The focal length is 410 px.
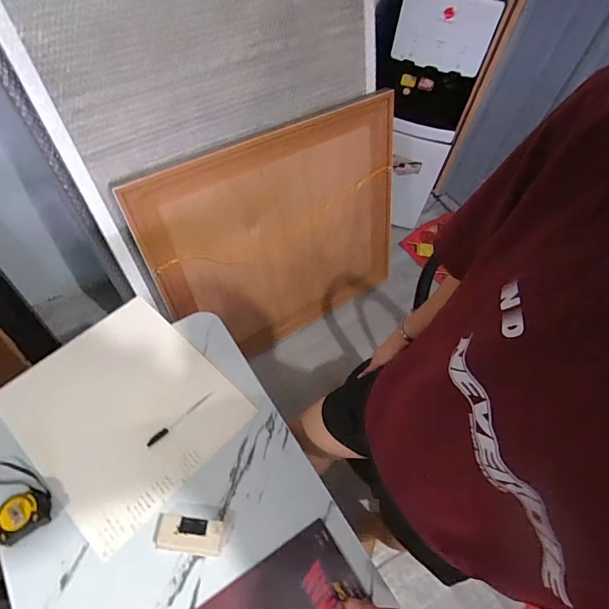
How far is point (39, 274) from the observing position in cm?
151.5

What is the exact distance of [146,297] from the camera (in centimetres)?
124.3

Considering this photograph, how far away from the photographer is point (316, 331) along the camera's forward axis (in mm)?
1661

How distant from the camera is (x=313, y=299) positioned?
5.387 feet

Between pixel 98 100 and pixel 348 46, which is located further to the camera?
pixel 348 46

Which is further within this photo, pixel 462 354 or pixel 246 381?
pixel 246 381

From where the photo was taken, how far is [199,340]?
889mm

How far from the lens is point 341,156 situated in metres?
1.36

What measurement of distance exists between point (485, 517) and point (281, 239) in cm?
113.0

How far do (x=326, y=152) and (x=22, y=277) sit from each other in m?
1.16

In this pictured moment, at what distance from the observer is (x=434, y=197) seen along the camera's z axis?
2.05 meters

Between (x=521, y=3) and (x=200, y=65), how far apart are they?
1.12 m

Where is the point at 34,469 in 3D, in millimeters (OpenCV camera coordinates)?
(-477, 292, 730)

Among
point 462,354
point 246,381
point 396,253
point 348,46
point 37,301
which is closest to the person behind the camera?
point 462,354

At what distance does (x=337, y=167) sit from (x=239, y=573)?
116.2 cm

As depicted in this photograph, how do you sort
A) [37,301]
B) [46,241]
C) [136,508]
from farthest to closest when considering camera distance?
[37,301] → [46,241] → [136,508]

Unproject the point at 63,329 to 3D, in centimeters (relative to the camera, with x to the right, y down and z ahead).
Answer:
(-97.5, 10.0, 167.2)

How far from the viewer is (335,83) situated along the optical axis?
1.25 m

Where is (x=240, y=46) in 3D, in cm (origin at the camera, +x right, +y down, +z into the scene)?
(-16.0, -64.3, 103.1)

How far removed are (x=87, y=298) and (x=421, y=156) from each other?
4.829ft

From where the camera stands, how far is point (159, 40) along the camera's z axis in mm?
937

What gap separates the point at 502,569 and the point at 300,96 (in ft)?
3.89

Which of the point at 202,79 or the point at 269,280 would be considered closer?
the point at 202,79
